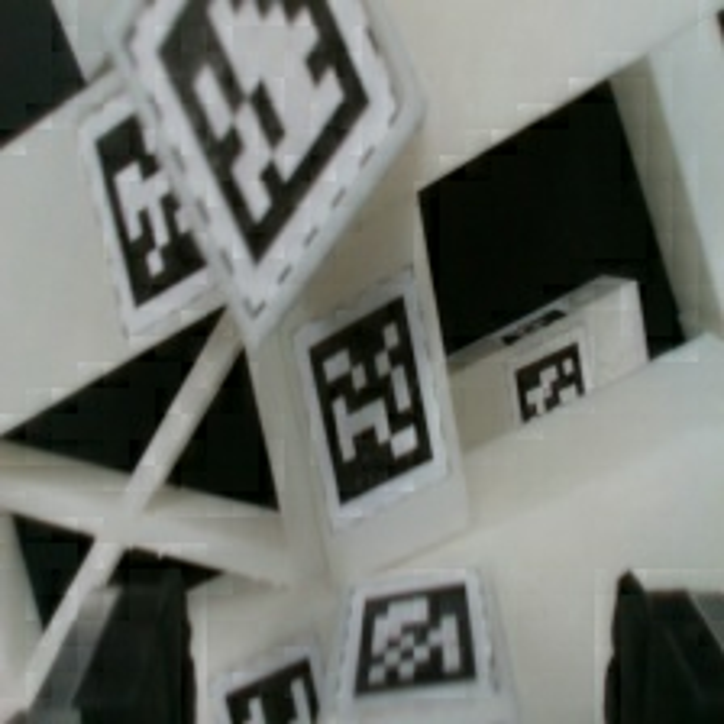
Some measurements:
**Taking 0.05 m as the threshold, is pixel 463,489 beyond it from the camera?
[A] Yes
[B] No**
[A]

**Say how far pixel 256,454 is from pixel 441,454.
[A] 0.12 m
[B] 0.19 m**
[A]

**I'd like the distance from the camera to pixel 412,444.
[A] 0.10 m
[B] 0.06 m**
[A]

